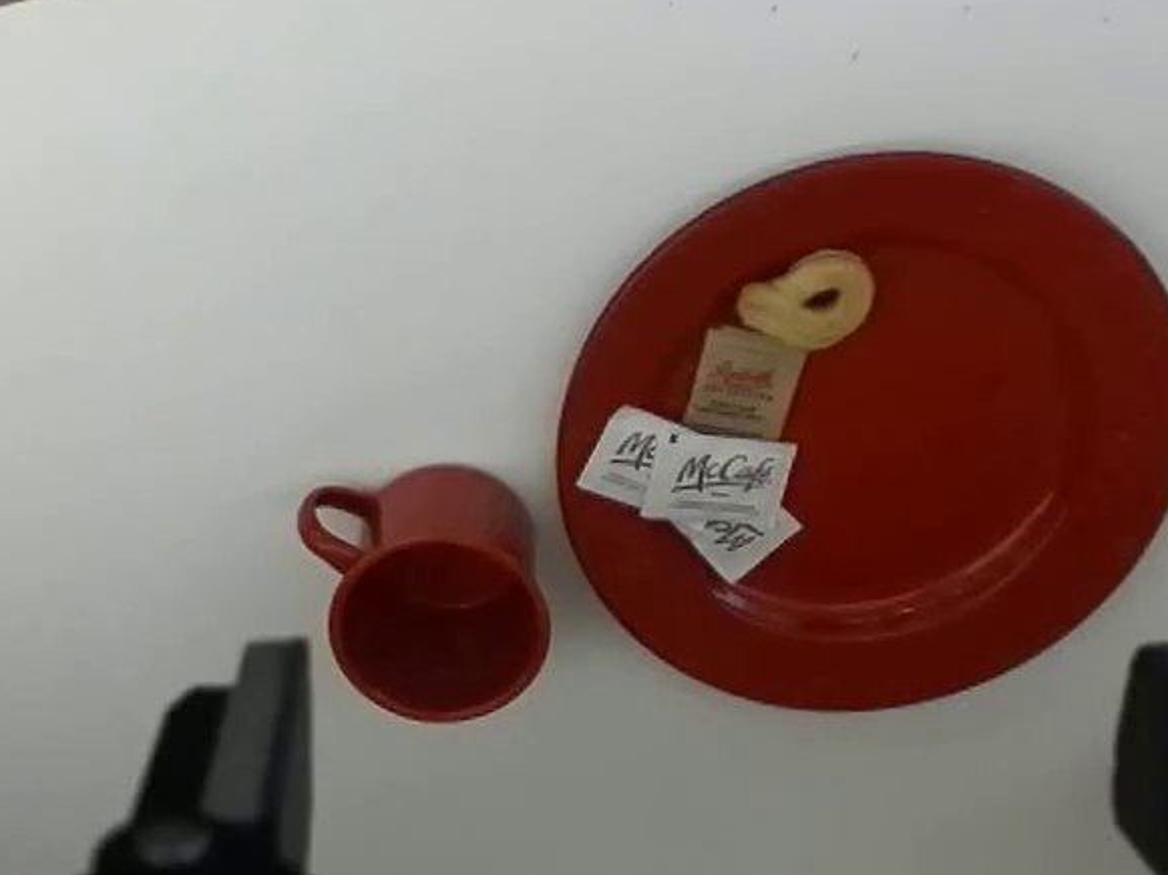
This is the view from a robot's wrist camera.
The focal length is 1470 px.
### Estimate the distance between the camera and the brown packet. Give it in cm. Just the number.
62.3

### Tell me if the brown packet would slide into a 7.7 centimeters opening without touching the sides. (Y/N)
Y.

### Estimate, in the real 3D scene, the distance from the small red cup located at [437, 622] to the red plate located at [984, 453]. Give it in cm. Just the number.
25.1

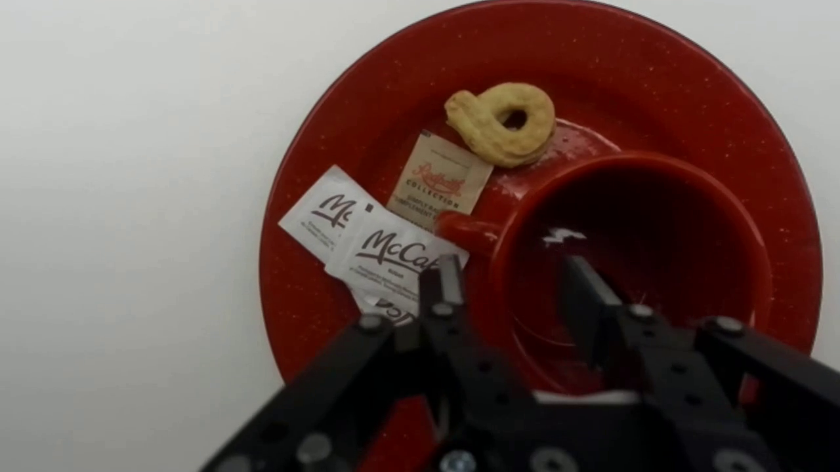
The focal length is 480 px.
### Estimate the distance between the camera and the brown sugar packet. Give it in cm. Just the number.
24.6

### Estimate, in the real 3D scene, the distance from the brown sugar packet located at [440, 176] to the plate located at [367, 109]. Give it in cm. Just the number.
5.1

